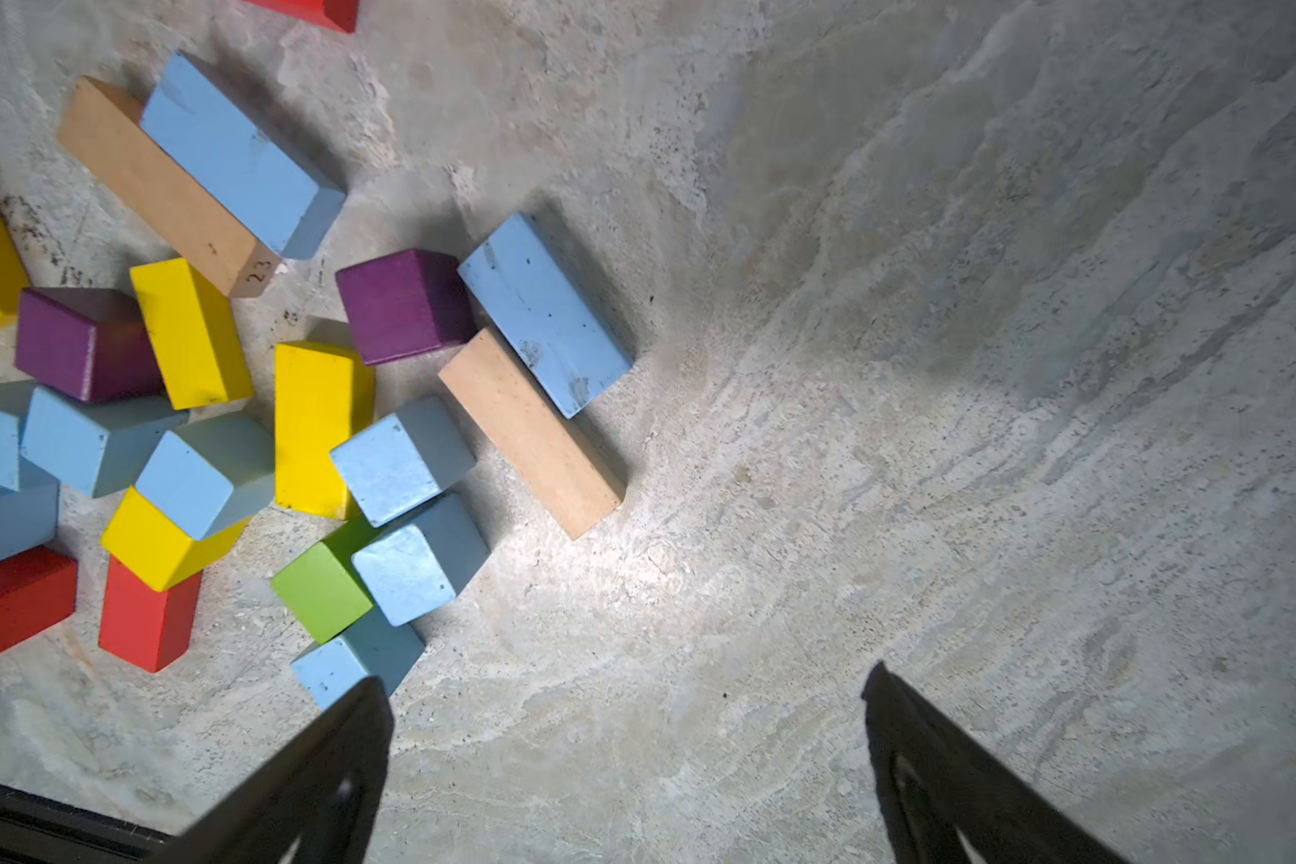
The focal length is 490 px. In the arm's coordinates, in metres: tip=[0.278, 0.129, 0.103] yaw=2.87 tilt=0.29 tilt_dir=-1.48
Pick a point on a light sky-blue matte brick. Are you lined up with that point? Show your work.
Light sky-blue matte brick: pixel (208, 130)
Going straight down, the gripper lands at: (645, 514)
Offset right in the picture ≈ -0.146 m
Offset up in the picture ≈ 0.126 m
Picture right, in the arm's axes = (cos(yaw), sin(yaw)) = (cos(2.87), sin(2.87)) = (-0.963, 0.268)
Picture up, in the arm's axes = (-sin(yaw), cos(yaw)) = (-0.268, -0.963)
Move = offset right × picture right + offset up × picture up = -0.146 × (-0.963, 0.268) + 0.126 × (-0.268, -0.963) = (0.107, -0.160) m
Goal = tip + move = (0.278, 0.129) + (0.107, -0.160) = (0.385, -0.031) m
Length of the move = √(0.107² + (-0.160)²) = 0.192 m
Lined up (within 0.02 m)? 0.192 ≥ 0.02, so no
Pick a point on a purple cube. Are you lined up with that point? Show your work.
Purple cube: pixel (405, 297)
Going straight down, the gripper lands at: (645, 514)
Offset right in the picture ≈ -0.075 m
Offset up in the picture ≈ 0.076 m
Picture right, in the arm's axes = (cos(yaw), sin(yaw)) = (cos(2.87), sin(2.87)) = (-0.963, 0.268)
Picture up, in the arm's axes = (-sin(yaw), cos(yaw)) = (-0.268, -0.963)
Move = offset right × picture right + offset up × picture up = -0.075 × (-0.963, 0.268) + 0.076 × (-0.268, -0.963) = (0.052, -0.093) m
Goal = tip + move = (0.278, 0.129) + (0.052, -0.093) = (0.330, 0.036) m
Length of the move = √(0.052² + (-0.093)²) = 0.107 m
Lined up (within 0.02 m)? 0.107 ≥ 0.02, so no
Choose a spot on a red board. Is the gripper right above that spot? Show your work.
Red board: pixel (145, 619)
Going straight down, the gripper lands at: (645, 514)
Offset right in the picture ≈ -0.214 m
Offset up in the picture ≈ -0.049 m
Picture right, in the arm's axes = (cos(yaw), sin(yaw)) = (cos(2.87), sin(2.87)) = (-0.963, 0.268)
Picture up, in the arm's axes = (-sin(yaw), cos(yaw)) = (-0.268, -0.963)
Move = offset right × picture right + offset up × picture up = -0.214 × (-0.963, 0.268) + (-0.049) × (-0.268, -0.963) = (0.219, -0.010) m
Goal = tip + move = (0.278, 0.129) + (0.219, -0.010) = (0.497, 0.119) m
Length of the move = √(0.219² + (-0.010)²) = 0.219 m
Lined up (within 0.02 m)? 0.219 ≥ 0.02, so no
